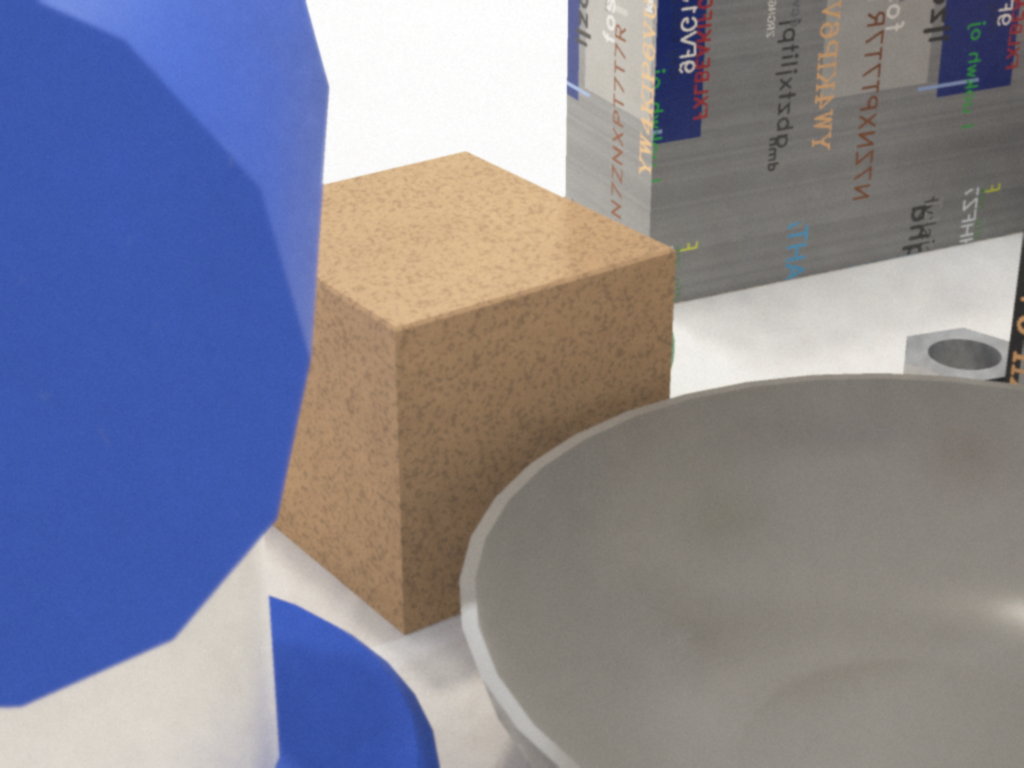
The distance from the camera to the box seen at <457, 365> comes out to 41.5 cm.
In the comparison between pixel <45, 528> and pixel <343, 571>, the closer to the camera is pixel <45, 528>.
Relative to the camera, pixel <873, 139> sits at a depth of 61.3 cm.
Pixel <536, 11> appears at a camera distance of 91.9 cm.
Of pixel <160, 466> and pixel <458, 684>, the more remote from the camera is pixel <458, 684>.
